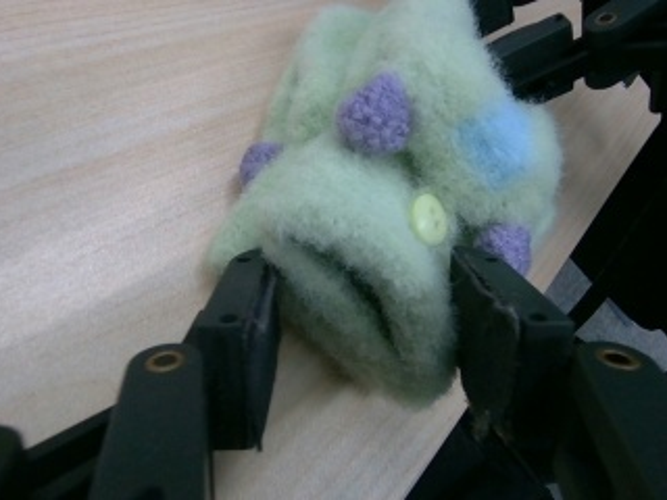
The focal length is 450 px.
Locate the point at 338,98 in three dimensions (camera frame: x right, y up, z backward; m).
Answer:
(0.001, 0.038, -0.113)

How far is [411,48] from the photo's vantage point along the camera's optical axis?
3.98 inches

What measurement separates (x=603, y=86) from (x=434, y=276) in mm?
98

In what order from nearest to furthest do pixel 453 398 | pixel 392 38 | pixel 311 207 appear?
pixel 311 207, pixel 392 38, pixel 453 398

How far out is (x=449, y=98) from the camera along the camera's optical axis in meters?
0.099

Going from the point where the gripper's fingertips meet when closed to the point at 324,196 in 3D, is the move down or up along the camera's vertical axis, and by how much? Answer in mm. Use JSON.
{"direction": "up", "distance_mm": 18}

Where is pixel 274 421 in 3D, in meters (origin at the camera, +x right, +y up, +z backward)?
(-0.013, -0.039, -0.102)

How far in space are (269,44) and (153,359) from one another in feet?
0.397

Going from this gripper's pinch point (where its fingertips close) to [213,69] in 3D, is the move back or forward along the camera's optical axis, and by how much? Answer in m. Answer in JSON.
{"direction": "forward", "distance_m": 0.020}

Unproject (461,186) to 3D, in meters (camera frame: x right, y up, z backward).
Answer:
(0.029, 0.015, -0.104)

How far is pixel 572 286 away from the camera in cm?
122.3

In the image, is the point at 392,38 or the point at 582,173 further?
the point at 582,173

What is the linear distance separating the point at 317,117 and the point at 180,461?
87 millimetres

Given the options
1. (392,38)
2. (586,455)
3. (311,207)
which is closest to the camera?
(586,455)

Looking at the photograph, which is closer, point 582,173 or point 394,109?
point 394,109

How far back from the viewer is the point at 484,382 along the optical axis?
7.8 cm

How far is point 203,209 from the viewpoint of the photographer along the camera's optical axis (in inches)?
4.49

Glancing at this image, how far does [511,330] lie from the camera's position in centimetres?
6.9

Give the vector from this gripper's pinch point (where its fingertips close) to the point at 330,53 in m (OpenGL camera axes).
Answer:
(-0.009, 0.063, -0.014)

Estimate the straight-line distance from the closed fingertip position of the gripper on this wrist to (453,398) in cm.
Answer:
4.6

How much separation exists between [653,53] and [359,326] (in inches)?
4.12

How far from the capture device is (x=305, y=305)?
0.091 meters

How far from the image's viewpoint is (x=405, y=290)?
84 millimetres

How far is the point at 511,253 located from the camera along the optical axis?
0.320 feet

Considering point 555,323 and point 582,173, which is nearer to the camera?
point 555,323

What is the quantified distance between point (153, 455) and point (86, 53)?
0.108 m
